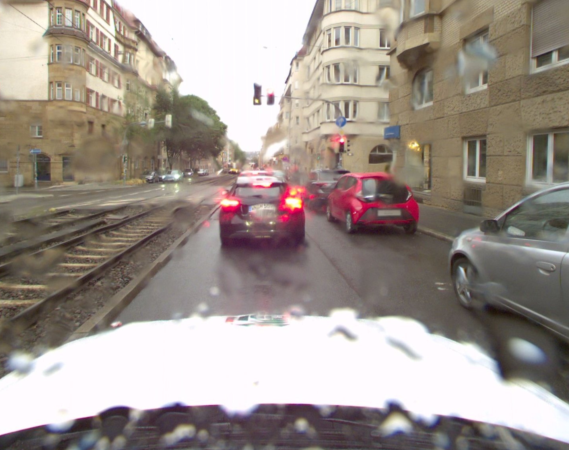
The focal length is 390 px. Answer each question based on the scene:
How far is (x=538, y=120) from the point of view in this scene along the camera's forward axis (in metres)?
9.50

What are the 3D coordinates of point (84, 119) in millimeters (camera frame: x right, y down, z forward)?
(-18574, -9570, 33267)

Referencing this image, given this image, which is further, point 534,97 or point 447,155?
point 447,155

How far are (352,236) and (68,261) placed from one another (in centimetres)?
602

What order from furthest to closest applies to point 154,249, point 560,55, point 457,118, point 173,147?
1. point 173,147
2. point 457,118
3. point 560,55
4. point 154,249

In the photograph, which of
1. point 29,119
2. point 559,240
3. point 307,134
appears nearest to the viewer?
point 559,240

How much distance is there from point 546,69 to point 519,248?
7.71m

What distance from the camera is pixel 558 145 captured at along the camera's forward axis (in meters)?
10.5

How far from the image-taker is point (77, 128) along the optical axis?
32937mm

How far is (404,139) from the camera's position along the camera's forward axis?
1758cm

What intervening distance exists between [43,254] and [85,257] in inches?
28.9

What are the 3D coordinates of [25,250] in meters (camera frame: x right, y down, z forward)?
(-4.99, 0.49, 7.14)

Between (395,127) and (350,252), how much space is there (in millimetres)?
10797

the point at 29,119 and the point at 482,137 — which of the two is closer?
the point at 482,137

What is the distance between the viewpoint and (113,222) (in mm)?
11481

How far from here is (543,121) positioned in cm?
936

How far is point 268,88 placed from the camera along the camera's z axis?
2100cm

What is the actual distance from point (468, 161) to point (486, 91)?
7.75 feet

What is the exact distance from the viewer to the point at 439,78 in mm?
14082

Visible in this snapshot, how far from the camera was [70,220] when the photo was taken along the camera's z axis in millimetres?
10861

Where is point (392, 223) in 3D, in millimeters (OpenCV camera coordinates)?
(2529, -81, 9621)

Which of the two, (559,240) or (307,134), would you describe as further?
(307,134)

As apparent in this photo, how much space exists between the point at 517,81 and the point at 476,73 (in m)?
2.91
